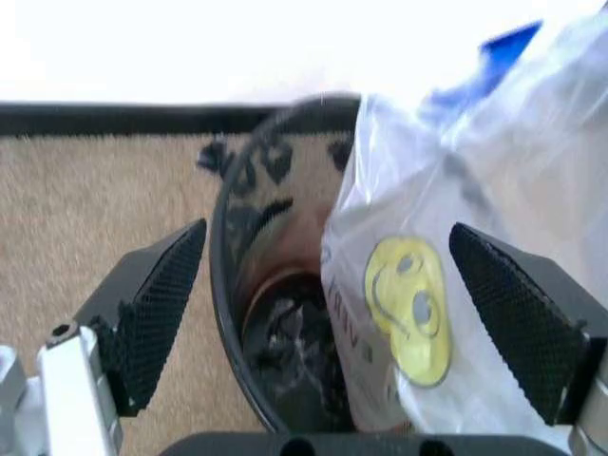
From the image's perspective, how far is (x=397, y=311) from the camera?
0.723 feet

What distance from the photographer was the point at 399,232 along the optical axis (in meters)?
0.248

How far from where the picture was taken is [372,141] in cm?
27.1

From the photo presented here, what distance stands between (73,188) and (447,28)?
24.35 inches

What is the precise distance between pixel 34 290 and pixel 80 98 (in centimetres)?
21.3

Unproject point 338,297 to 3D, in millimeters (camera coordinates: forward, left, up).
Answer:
(268, -32, -44)

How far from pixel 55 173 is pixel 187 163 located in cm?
19.2

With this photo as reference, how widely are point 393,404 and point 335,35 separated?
0.401 m

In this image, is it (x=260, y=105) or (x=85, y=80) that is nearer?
(x=85, y=80)

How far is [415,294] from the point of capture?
0.219 metres

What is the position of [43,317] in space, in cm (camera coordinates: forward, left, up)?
(39.8, 33.6, -8.6)

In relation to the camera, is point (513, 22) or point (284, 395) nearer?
point (284, 395)

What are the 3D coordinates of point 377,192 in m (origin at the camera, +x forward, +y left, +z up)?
(0.266, -0.066, 0.024)

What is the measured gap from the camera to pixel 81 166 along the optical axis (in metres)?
0.480

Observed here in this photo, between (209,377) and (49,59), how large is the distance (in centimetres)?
38.0

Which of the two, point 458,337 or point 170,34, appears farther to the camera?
point 170,34

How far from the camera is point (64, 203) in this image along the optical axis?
0.456m

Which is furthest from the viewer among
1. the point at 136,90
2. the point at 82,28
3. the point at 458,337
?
the point at 136,90

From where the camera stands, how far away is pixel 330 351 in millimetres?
460

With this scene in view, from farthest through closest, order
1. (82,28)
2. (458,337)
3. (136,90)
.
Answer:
(136,90) → (82,28) → (458,337)

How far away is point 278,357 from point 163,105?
0.346m

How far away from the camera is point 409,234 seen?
0.242 m

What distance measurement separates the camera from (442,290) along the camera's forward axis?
213mm
